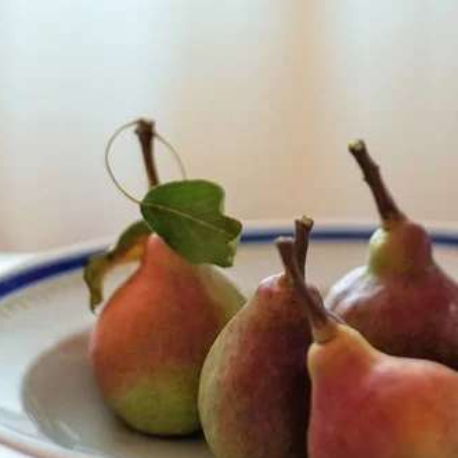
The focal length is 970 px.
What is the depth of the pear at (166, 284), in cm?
44.1
